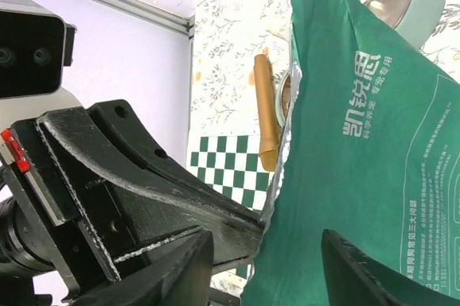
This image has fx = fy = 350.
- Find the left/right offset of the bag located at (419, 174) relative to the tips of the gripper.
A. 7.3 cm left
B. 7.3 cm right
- B. 7.3 cm right
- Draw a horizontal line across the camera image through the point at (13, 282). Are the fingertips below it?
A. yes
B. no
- B. no
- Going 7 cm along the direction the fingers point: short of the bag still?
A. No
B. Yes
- A. No
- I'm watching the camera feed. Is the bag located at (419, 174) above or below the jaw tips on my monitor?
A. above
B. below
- A. above
